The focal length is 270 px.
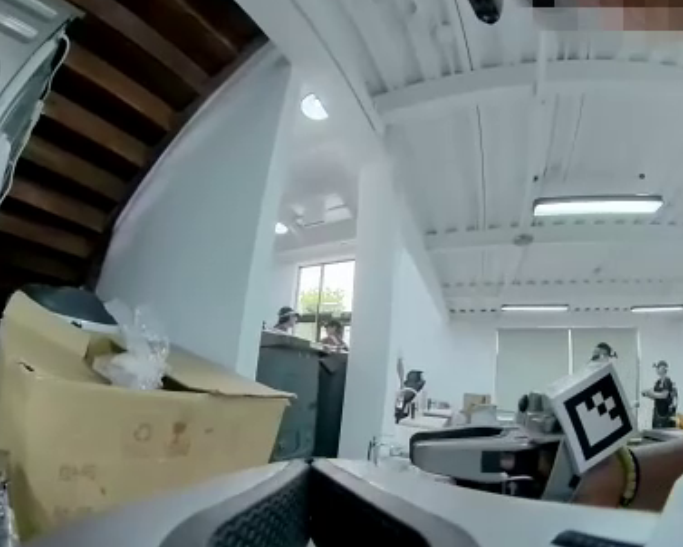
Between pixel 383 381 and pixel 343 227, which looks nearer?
pixel 383 381

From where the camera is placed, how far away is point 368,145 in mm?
1901

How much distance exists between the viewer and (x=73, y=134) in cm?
105.3

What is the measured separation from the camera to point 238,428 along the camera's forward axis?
453 mm

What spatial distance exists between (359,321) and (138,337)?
1292 millimetres

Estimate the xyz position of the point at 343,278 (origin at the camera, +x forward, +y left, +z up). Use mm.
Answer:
(3507, -25, -55)

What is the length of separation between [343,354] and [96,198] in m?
1.976

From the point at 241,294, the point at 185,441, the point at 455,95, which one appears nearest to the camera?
the point at 185,441

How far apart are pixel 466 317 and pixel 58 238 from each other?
6.295m

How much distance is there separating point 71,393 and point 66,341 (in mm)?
505

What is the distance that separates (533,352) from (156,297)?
6.309 m

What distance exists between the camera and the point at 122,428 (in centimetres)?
27.1

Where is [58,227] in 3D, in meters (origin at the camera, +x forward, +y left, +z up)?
(1.359, 1.941, 0.441)

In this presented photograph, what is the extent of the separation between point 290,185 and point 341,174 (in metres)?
0.572

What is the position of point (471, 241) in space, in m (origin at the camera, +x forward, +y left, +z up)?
(3.318, -1.591, 0.419)

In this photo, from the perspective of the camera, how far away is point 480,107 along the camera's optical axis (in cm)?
180.9

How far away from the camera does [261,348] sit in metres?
1.051

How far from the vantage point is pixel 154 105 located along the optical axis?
1267 millimetres

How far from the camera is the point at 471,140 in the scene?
2.095 m

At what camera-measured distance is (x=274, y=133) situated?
1136 millimetres

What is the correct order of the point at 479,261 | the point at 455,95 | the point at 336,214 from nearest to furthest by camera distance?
1. the point at 455,95
2. the point at 336,214
3. the point at 479,261

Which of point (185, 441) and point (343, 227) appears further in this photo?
point (343, 227)

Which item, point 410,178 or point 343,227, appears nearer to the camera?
point 410,178
